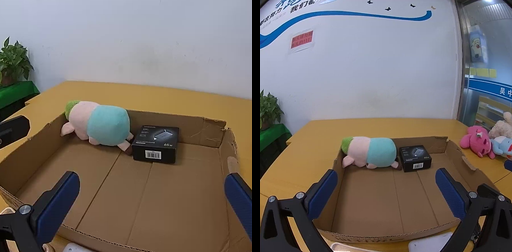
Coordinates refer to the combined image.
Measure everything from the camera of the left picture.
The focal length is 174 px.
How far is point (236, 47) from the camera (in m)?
0.788
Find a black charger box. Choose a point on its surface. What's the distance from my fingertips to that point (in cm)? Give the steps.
Where the fingertips would meet: pixel (152, 168), depth ≈ 12.9 cm
Black charger box: pixel (155, 144), depth ≈ 38.1 cm
Forward = object depth − fingertip depth = 38.1 − 12.9 = 25.2 cm
Right of the fingertips ≈ 1.0 cm
Down from the fingertips ≈ 1.7 cm
Total distance = √(forward² + right² + down²) = √(25.2² + 1.0² + 1.7²) = 25.3 cm
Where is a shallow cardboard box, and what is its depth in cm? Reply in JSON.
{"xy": [207, 130], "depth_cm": 44.2}
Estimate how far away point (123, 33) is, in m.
0.857
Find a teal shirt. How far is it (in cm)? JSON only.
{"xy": [99, 125], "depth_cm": 38.7}
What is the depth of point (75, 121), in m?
0.405
